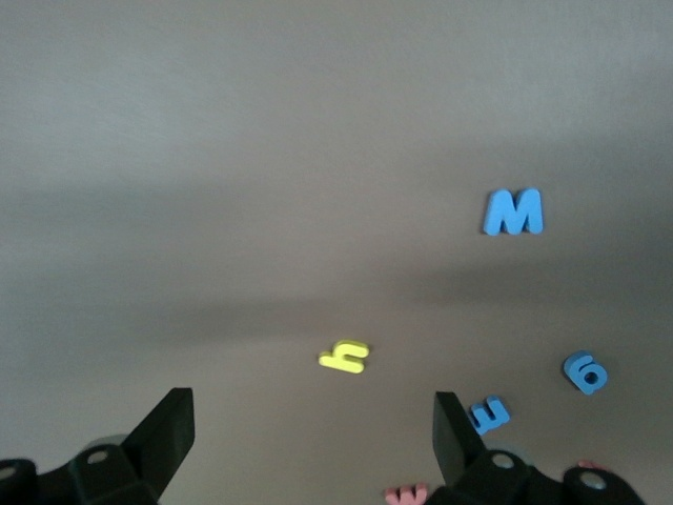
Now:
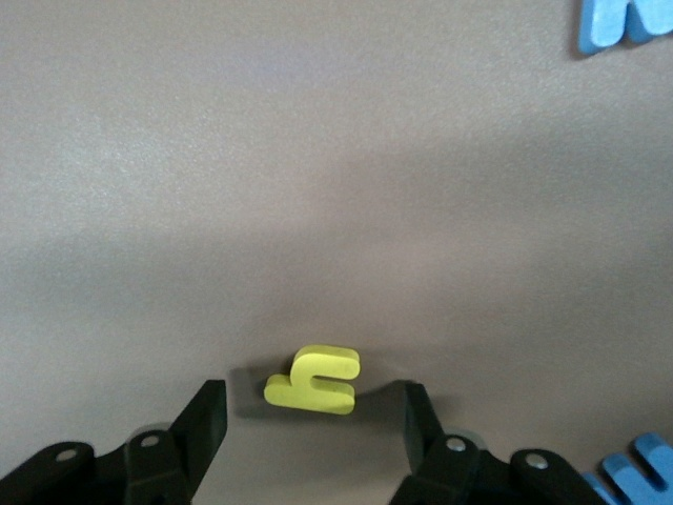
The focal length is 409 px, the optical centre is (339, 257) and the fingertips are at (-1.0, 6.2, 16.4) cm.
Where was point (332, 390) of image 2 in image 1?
[353, 362]
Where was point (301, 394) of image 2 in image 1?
[337, 362]
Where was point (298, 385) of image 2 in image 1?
[336, 357]
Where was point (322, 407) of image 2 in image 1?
[347, 369]
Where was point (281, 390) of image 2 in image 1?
[327, 359]
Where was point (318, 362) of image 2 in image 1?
[346, 348]
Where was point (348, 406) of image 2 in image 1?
[359, 369]
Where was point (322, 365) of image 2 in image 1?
[349, 349]
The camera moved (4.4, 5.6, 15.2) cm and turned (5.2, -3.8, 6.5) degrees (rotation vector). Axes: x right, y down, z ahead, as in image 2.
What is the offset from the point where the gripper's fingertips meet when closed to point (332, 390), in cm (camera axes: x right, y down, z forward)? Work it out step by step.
Same point in image 1: (353, 362)
Lens distortion: small
Without the rotation = (353, 362) rotated by (-5.2, 3.8, -6.5) degrees = (395, 399)
Disparity in x = 395 - 332 = 63 px
Pixels from centre = 395 - 339 = 56 px
Depth = (focal length * move right - pixels from centre * move ahead) / disparity = (409 * 4.4 - 56 * 15.2) / 63 = (1799.6 - 851.2) / 63 = 948.4 / 63 = 15.1 cm
Right of the camera = (x - centre x) * depth / focal length = (332 - 339) * 15.1 / 409 = -0.3 cm
Down from the camera = (y - centre y) * depth / focal length = (390 - 257) * 15.1 / 409 = 4.9 cm
Offset = (right, down, depth) - fingertips = (-0.3, 4.9, 15.1) - (-1.0, 6.2, 16.4) = (0.7, -1.3, -1.3) cm
Between the fingers? maybe
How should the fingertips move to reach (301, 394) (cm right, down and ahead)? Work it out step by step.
Same point in image 1: (337, 362)
Lens distortion: small
Without the rotation = (337, 362) rotated by (-5.2, 3.8, -6.5) degrees = (379, 401)
Disparity in x = 379 - 301 = 78 px
Pixels from centre = 379 - 339 = 40 px
Depth = (focal length * move right - pixels from centre * move ahead) / disparity = (409 * 4.4 - 40 * 15.2) / 78 = (1799.6 - 608) / 78 = 1191.6 / 78 = 15.3 cm
Right of the camera = (x - centre x) * depth / focal length = (301 - 339) * 15.3 / 409 = -1.4 cm
Down from the camera = (y - centre y) * depth / focal length = (394 - 257) * 15.3 / 409 = 5.1 cm
Offset = (right, down, depth) - fingertips = (-1.4, 5.1, 15.3) - (-1.0, 6.2, 16.4) = (-0.4, -1.1, -1.1) cm
Between the fingers? maybe
